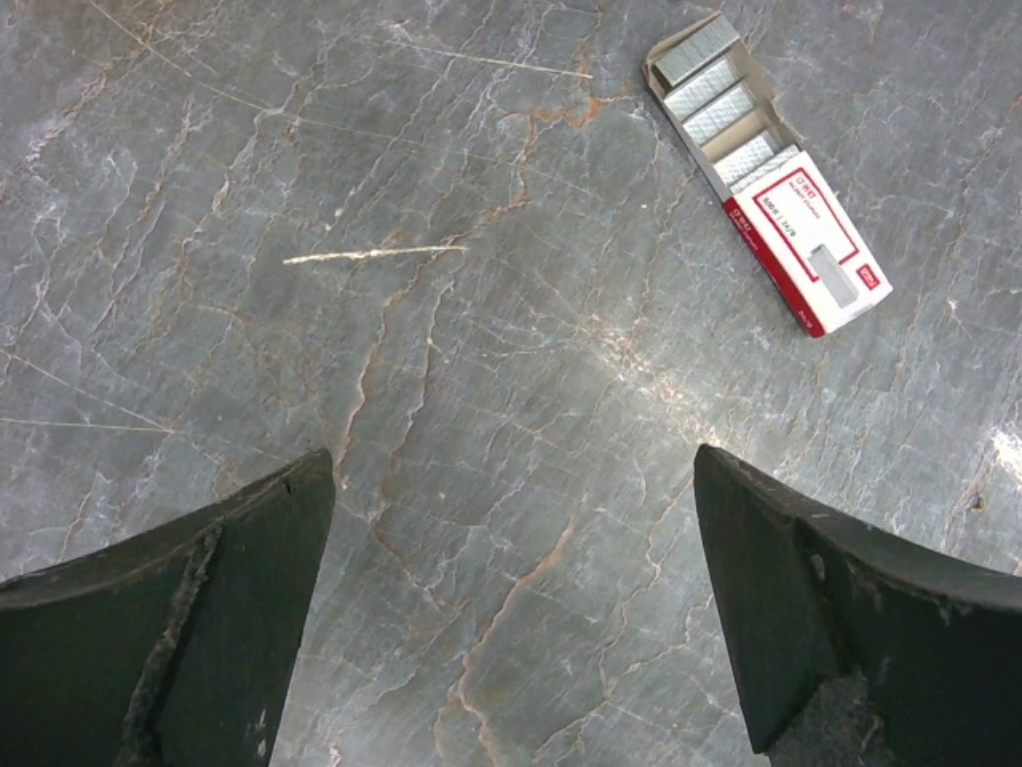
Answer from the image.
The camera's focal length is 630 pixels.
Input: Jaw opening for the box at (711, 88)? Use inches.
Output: 1.6 inches
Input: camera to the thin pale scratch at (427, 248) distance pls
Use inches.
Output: 9.6 inches
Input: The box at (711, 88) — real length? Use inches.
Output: 5.4 inches
